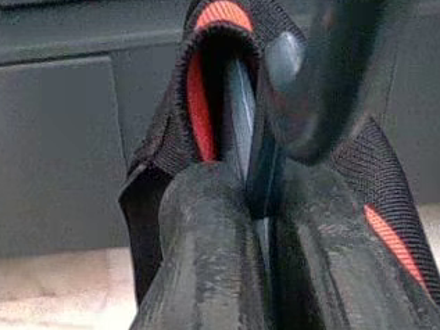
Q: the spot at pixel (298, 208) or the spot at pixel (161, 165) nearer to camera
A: spot at pixel (298, 208)
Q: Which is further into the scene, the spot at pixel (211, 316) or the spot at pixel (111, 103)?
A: spot at pixel (111, 103)
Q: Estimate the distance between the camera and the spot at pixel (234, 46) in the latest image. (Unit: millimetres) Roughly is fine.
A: 108
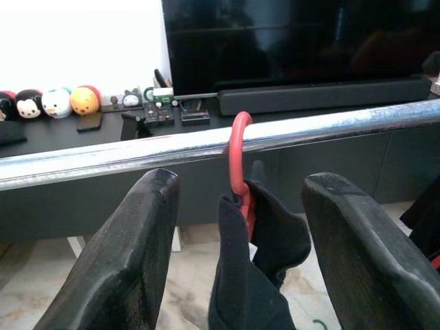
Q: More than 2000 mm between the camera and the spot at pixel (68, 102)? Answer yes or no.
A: No
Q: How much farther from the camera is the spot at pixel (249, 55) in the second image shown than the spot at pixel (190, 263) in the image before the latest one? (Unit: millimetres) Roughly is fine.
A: 895
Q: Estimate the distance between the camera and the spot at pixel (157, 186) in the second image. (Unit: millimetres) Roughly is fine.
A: 80
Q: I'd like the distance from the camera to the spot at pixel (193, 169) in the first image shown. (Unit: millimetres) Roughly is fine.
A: 86
